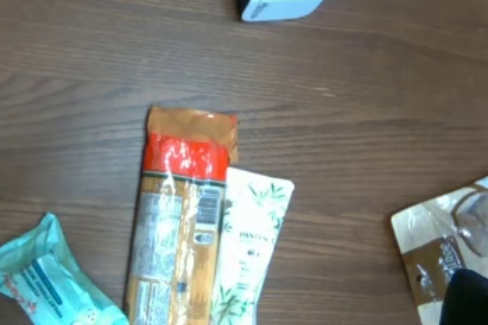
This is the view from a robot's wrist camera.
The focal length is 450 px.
After going 0.41 meters forward, am I still short of the green packet? Nope
My fingers vs the green packet: how far apart, left to right? 0.139 meters to the left.
